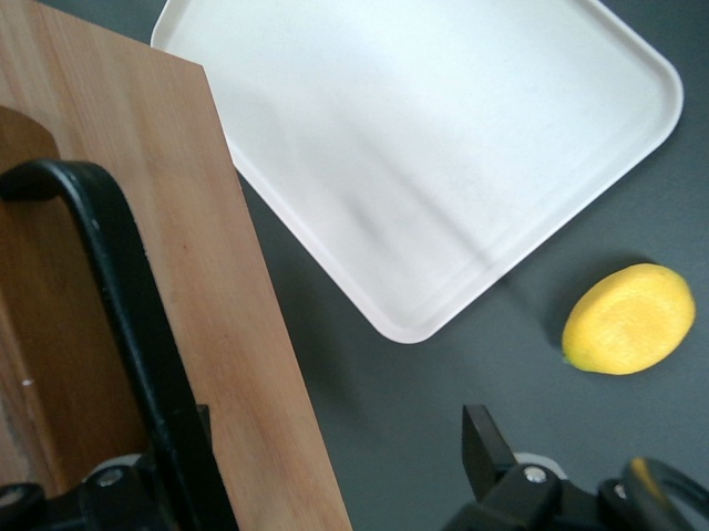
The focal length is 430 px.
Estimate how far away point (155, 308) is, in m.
0.11
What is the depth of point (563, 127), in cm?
29.0
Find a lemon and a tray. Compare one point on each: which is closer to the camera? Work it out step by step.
Lemon: pixel (634, 318), depth ≈ 26.2 cm
Tray: pixel (422, 137), depth ≈ 32.8 cm
Comparison: 26.2 < 32.8
Closer to the camera: lemon
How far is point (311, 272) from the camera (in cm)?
39.3
